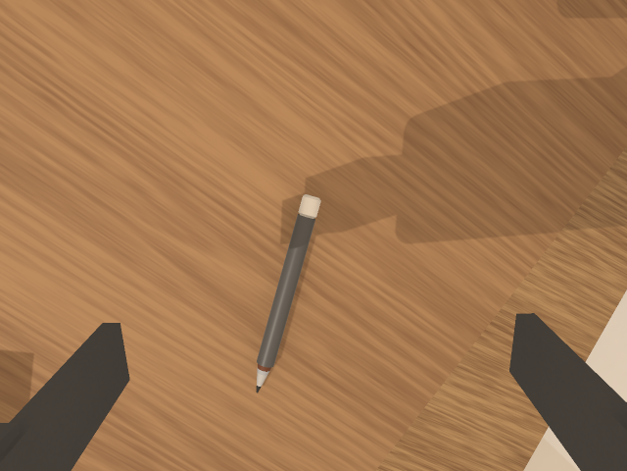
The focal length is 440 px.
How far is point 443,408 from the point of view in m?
0.210

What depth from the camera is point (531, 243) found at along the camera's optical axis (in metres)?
0.202

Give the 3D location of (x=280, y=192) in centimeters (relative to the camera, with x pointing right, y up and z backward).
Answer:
(-1.4, 1.8, -18.6)

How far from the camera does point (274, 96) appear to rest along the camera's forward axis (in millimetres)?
180

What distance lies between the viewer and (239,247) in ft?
0.614

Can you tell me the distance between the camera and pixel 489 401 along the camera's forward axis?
0.698 ft

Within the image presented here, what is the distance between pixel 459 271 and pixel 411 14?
11.1 centimetres

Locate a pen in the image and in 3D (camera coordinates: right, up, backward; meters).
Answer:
(286, 287), at (-0.011, -0.021, -0.184)

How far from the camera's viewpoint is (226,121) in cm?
17.9

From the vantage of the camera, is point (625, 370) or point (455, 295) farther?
point (625, 370)

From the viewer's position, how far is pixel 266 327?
0.616ft

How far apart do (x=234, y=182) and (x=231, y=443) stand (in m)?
0.117

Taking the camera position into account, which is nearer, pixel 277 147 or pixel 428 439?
pixel 277 147

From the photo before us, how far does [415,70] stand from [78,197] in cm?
14.7

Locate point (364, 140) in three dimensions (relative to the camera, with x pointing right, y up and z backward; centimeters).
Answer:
(2.2, 4.0, -18.7)

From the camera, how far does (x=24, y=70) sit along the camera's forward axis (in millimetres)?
168

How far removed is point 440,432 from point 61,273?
0.605 feet

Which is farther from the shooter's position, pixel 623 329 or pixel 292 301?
pixel 623 329
